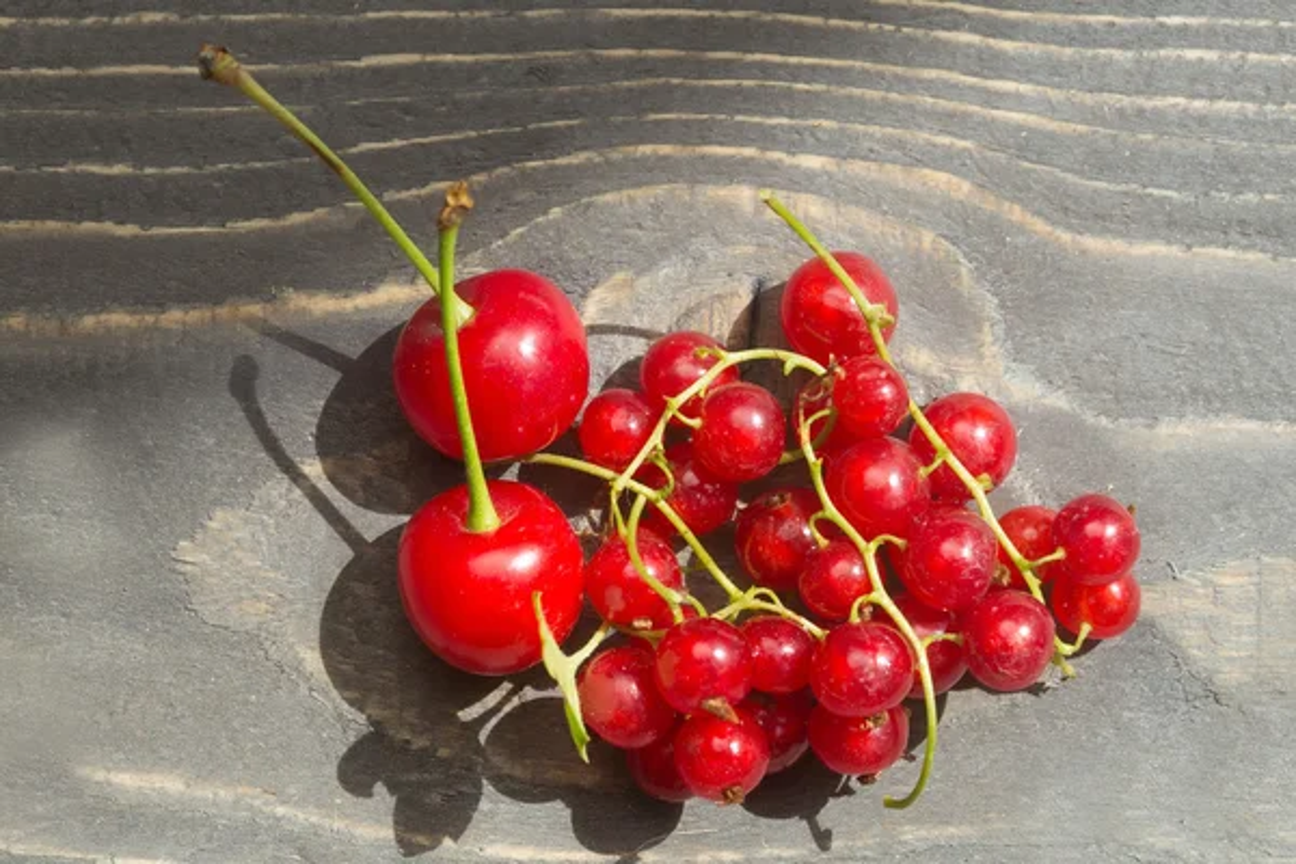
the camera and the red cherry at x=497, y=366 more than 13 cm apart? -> Yes
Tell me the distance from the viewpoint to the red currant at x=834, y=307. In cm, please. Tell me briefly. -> Maybe 23.0 cm.
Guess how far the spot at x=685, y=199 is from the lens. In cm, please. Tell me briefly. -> It's 24.4 cm away.
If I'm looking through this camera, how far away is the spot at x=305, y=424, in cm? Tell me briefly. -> Close to 24.0 cm.
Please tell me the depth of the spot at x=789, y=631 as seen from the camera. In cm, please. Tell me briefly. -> That's 22.3 cm.
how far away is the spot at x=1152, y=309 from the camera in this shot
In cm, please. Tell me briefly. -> I'd estimate 24.7 cm.
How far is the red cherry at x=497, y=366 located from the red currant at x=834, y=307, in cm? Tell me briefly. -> About 3.7 cm.
